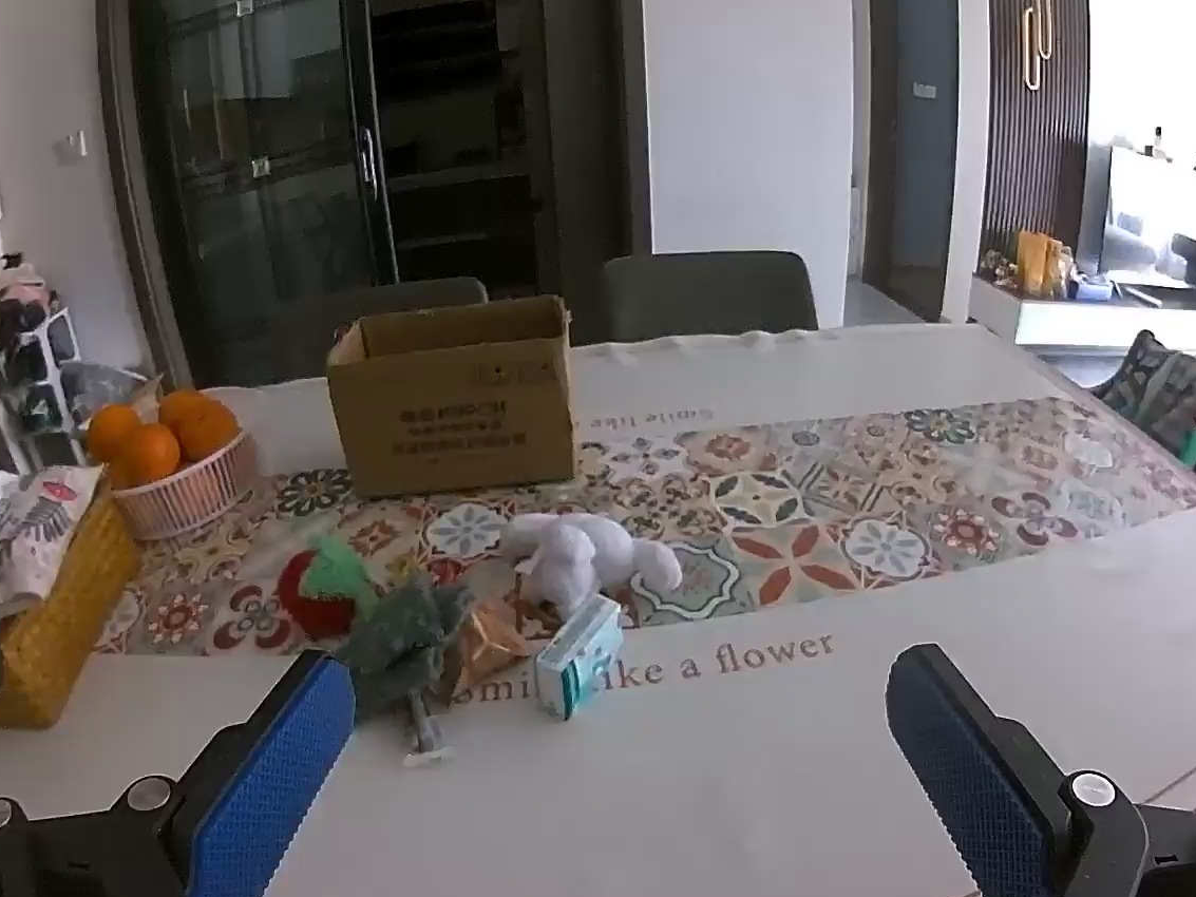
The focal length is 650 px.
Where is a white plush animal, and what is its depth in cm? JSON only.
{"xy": [576, 555], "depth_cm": 46.3}
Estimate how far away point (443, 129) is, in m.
1.790
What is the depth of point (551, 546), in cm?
47.0
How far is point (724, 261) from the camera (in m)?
1.028
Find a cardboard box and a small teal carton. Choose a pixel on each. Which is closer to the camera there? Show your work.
Cardboard box: pixel (441, 398), depth ≈ 58.6 cm
Small teal carton: pixel (583, 650), depth ≈ 39.3 cm
Comparison: 39.3 < 58.6
Answer: small teal carton
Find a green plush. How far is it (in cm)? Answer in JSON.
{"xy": [336, 574], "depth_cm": 45.7}
